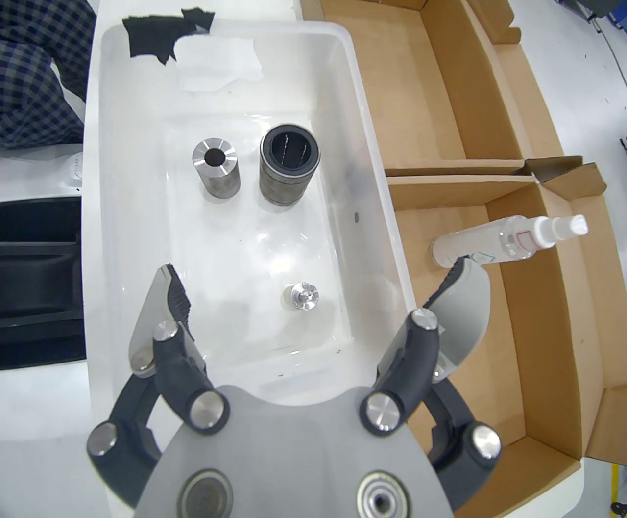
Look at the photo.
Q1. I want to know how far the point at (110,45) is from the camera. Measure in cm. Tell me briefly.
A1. 15.9cm or so.

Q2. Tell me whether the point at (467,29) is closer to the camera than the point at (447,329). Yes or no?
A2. No

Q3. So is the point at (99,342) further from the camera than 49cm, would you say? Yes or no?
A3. No

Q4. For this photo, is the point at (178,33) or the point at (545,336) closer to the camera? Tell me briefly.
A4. It's the point at (178,33).

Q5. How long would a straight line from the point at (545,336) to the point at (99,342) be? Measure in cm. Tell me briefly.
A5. About 47.1cm, straight-line.

